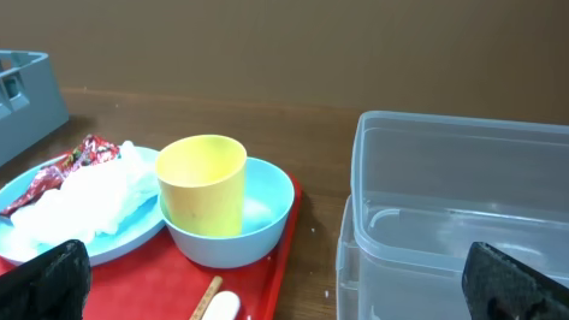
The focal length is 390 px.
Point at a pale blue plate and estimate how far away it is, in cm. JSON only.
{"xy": [6, 243], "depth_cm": 34.3}
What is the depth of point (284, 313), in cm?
29.4
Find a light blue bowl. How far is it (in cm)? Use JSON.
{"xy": [230, 252], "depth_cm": 30.9}
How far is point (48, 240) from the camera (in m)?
0.348
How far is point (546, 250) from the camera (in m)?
0.346
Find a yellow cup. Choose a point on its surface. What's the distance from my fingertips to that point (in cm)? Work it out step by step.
Where the fingertips would meet: pixel (275, 260), depth ≈ 9.5 cm
Yellow cup: pixel (201, 161), depth ≈ 35.2 cm
Forward = object depth − fingertip depth = 35.2 − 9.5 = 25.7 cm
Right of the fingertips ≈ -6.7 cm
Down from the fingertips ≈ 0.6 cm
Straight-line distance = √(forward² + right² + down²) = √(25.7² + (-6.7)² + 0.6²) = 26.6 cm
